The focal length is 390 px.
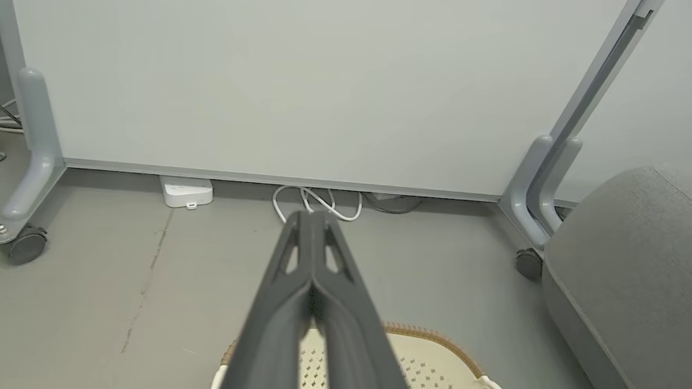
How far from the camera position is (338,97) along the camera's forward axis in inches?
26.95

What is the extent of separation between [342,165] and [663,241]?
506 mm

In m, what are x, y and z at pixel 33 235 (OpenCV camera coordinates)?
(-0.486, 0.065, 0.564)

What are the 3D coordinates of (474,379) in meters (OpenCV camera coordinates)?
(0.142, 0.206, 0.435)

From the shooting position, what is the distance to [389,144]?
0.764m

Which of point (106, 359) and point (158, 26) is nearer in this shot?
point (106, 359)

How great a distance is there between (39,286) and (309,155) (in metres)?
0.490

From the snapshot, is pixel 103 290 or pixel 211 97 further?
pixel 211 97

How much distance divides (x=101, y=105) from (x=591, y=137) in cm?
95.7

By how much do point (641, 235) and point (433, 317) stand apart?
32.6 centimetres

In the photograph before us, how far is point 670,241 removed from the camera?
1.613 ft

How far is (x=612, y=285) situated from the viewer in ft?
1.806

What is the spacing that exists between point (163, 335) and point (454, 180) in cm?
63.0

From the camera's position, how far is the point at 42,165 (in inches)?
24.68

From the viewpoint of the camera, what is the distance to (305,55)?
628 mm

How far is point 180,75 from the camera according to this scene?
61.2 cm

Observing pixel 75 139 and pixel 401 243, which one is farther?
pixel 401 243

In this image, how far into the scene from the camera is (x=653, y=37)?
72.0cm

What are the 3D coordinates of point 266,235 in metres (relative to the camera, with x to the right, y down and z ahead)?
(-0.154, 0.079, 0.742)

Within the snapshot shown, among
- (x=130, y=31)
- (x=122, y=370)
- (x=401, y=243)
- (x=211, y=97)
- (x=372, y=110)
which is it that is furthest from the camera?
(x=401, y=243)

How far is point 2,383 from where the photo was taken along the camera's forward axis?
432mm

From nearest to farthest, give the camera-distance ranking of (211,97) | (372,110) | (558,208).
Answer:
(211,97), (372,110), (558,208)

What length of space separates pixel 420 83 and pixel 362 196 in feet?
0.991
